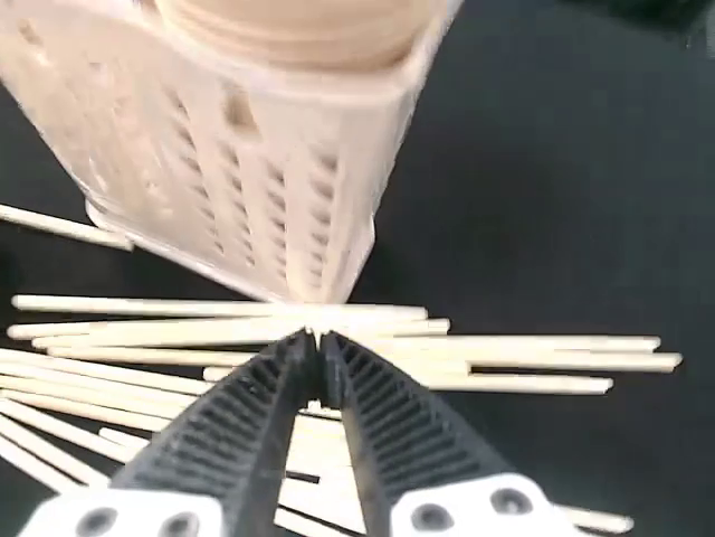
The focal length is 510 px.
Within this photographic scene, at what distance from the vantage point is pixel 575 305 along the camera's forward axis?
0.262 meters

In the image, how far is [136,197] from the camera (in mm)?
216

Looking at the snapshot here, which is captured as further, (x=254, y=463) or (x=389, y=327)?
(x=389, y=327)

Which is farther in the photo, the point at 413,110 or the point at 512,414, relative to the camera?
the point at 413,110

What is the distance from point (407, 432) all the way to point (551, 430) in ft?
0.563

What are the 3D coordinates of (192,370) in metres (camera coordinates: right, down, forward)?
(-0.073, 0.050, 0.234)

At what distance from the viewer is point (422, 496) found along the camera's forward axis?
0.076 metres

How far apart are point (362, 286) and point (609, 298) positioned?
0.129 metres

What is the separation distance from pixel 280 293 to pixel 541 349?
5.14 inches

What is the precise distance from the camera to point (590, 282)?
268 mm

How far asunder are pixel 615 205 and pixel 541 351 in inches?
4.02

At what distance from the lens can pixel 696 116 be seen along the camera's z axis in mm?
318

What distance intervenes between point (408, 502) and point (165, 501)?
0.036m

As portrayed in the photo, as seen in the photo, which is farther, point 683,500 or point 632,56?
point 632,56

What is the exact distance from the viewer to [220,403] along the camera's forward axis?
0.330 feet

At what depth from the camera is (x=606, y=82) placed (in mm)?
325

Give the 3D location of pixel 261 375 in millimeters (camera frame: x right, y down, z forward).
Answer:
(-20, 25, 111)

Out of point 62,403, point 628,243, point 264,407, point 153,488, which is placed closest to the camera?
point 153,488

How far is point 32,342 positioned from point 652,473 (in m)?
0.288

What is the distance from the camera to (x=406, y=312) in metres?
0.251

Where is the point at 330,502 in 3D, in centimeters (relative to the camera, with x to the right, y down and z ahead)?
(-0.9, 10.2, 21.6)

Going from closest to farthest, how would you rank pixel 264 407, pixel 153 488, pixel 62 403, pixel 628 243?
pixel 153 488 < pixel 264 407 < pixel 62 403 < pixel 628 243

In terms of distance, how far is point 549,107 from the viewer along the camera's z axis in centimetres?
31.3
